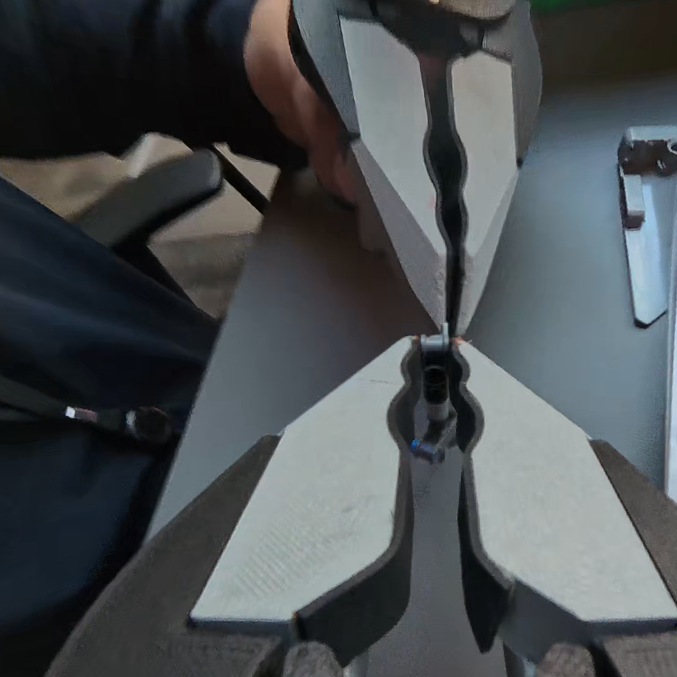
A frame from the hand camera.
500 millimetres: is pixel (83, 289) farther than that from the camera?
No.
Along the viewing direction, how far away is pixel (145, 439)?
Approx. 356 millimetres.
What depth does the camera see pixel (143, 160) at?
Approx. 2171 millimetres.
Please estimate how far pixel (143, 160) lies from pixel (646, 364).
Approx. 2263 millimetres.
